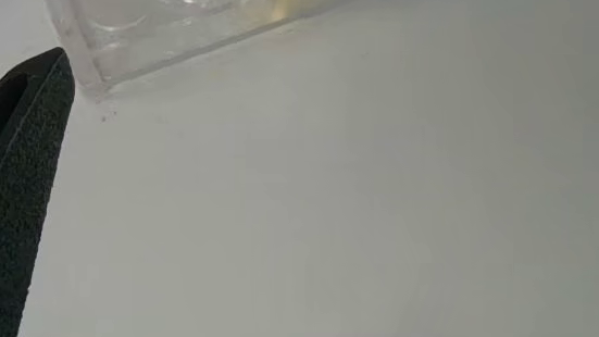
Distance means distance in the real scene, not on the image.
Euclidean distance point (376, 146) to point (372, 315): 7.6 cm
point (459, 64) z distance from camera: 34.2 cm
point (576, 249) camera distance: 30.0 cm
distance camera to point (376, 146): 31.7 cm
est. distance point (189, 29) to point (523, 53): 16.6 cm
